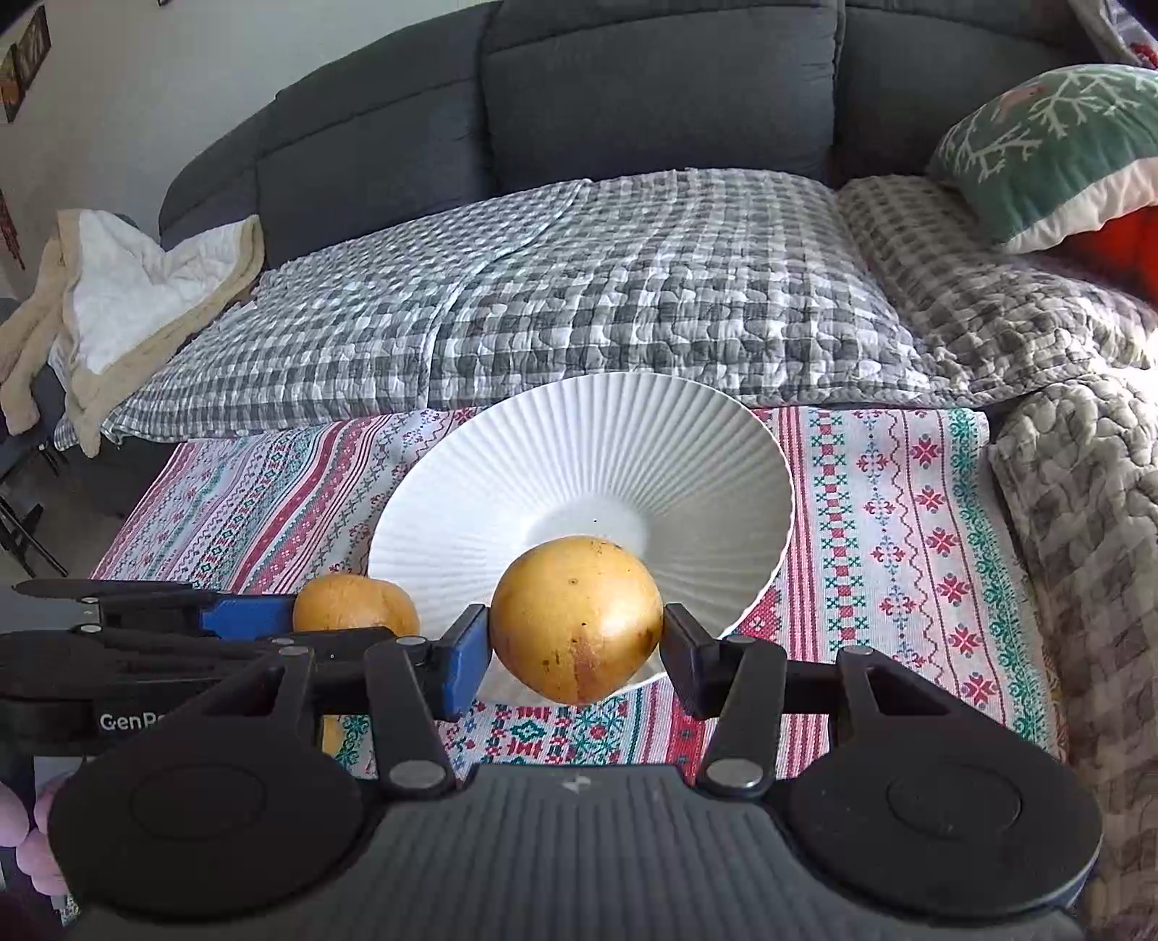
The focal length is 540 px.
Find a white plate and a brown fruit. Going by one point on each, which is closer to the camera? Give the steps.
White plate: at (657, 465), depth ≈ 29.3 cm
Brown fruit: at (577, 609), depth ≈ 12.6 cm
Comparison: 12.6 < 29.3
Closer to the camera: brown fruit
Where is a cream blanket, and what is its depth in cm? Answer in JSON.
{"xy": [150, 292], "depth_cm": 93.9}
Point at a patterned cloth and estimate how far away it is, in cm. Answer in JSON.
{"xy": [737, 282], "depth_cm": 35.1}
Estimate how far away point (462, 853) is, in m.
0.044
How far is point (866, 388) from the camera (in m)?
0.274
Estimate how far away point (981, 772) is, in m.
0.045
